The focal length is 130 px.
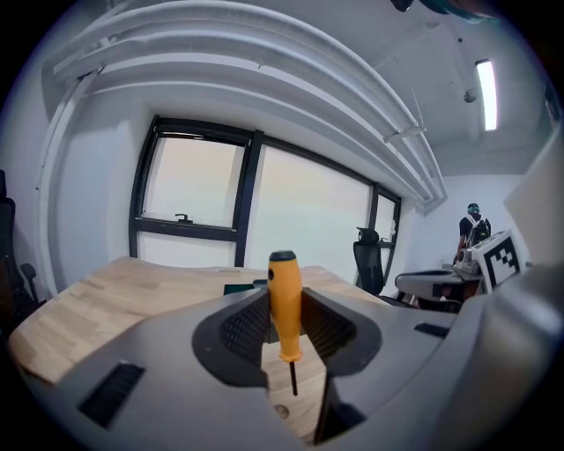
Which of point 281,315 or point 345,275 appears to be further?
point 345,275

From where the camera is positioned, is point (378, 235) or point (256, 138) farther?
point (378, 235)

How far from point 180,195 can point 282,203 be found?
836 mm

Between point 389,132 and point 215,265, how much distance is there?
1.877 meters

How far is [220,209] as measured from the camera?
0.978 meters

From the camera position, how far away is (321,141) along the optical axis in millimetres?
974

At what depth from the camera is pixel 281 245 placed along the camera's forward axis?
1.211 m

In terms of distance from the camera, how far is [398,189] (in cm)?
162.6

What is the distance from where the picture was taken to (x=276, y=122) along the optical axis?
82.0 cm

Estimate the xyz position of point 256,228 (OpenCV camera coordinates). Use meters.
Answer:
(-0.213, 0.026, 1.112)

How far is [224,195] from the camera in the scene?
0.976 metres

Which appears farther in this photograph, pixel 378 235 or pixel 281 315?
pixel 378 235

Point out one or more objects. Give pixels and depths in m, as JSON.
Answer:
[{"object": "screwdriver", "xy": [285, 300], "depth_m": 0.100}]

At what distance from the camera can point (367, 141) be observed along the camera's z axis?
3.475ft

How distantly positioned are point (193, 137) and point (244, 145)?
15.99 inches

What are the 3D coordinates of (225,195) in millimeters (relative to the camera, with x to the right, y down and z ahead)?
(-443, -231, 979)

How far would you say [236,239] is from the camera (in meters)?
0.975

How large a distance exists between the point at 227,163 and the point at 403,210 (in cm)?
283.4
